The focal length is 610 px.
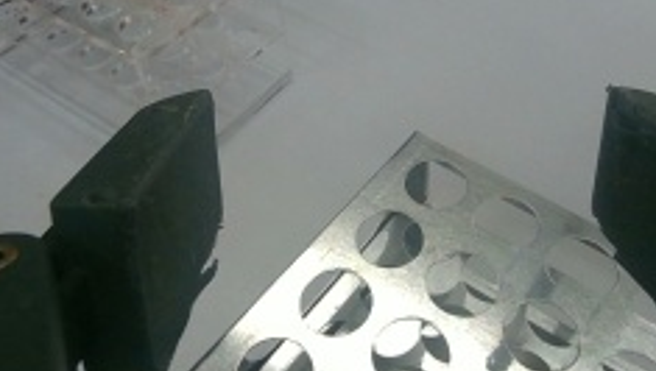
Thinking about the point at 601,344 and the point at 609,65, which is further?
the point at 609,65

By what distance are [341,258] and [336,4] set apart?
0.227m

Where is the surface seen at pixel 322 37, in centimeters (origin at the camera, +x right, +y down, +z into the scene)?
(-0.3, -8.3, 33.7)

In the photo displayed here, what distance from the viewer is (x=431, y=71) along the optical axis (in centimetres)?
31.4

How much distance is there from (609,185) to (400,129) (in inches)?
7.65

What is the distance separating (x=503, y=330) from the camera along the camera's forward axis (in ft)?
0.491

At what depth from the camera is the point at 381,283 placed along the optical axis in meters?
0.161

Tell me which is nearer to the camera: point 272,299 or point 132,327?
point 132,327

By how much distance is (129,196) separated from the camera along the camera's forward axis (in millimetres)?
72

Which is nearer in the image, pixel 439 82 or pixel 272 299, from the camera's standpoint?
pixel 272 299

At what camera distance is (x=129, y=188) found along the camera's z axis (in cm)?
7.4

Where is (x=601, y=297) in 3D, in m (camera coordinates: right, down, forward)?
(0.069, 0.028, 0.152)

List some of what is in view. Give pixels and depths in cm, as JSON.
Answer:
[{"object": "metal rack", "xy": [473, 347], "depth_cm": 14.8}]

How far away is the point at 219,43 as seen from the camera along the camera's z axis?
290 millimetres

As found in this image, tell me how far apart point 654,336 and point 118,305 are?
12.7 cm

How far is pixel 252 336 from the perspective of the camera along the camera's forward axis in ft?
0.510

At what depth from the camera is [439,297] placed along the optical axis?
0.515 ft

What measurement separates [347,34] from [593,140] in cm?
14.3
